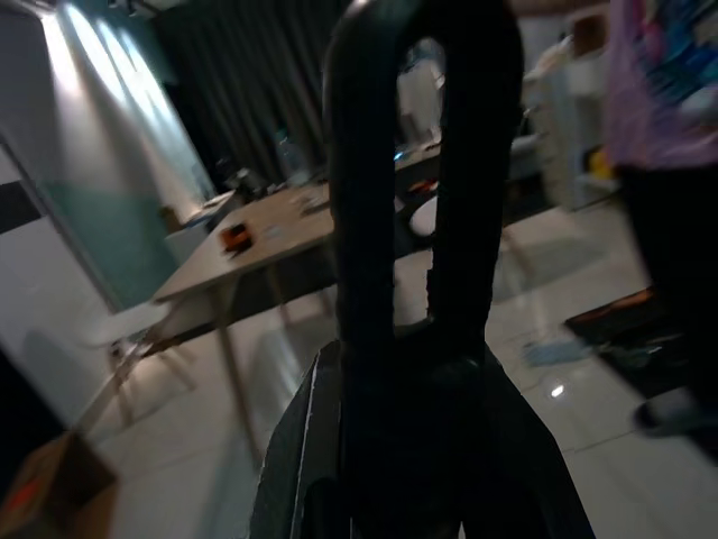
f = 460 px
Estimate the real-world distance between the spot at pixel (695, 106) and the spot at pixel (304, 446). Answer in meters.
Somewhere around 0.86 m.

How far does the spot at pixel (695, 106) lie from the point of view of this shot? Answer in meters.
Somewhere near 0.70 m.

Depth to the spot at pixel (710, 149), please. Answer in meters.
0.70 m.

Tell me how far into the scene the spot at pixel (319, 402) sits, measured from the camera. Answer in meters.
Its depth is about 0.08 m.

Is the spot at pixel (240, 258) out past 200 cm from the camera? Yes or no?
no

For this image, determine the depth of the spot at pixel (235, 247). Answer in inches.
54 in.

